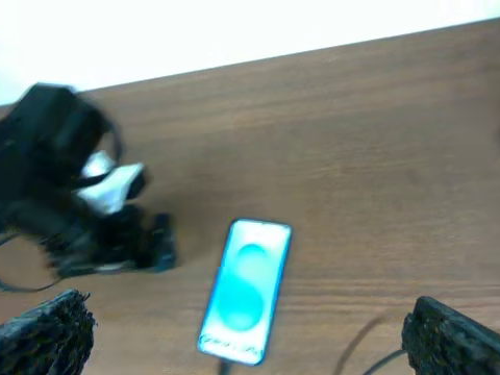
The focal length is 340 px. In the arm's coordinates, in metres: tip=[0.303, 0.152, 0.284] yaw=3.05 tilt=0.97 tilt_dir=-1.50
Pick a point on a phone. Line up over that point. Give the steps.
Phone: at (249, 306)
Going straight down, the gripper lands at: (316, 363)
Offset right in the picture ~ -0.069 m
Offset up in the picture ~ 0.057 m
Picture right, in the arm's axes = (cos(yaw), sin(yaw)) = (cos(3.05), sin(3.05)) = (-0.996, 0.091)
Picture up, in the arm's axes = (-sin(yaw), cos(yaw)) = (-0.091, -0.996)
Move = offset right * picture right + offset up * picture up = -0.069 * (-0.996, 0.091) + 0.057 * (-0.091, -0.996) = (0.064, -0.063) m
Target = tip + move = (0.303, 0.152) + (0.064, -0.063) = (0.367, 0.089) m
Distance to move = sqrt(0.064**2 + (-0.063)**2) = 0.090 m
Lined up before moving (within 0.02 m)? 0.090 >= 0.02, so no
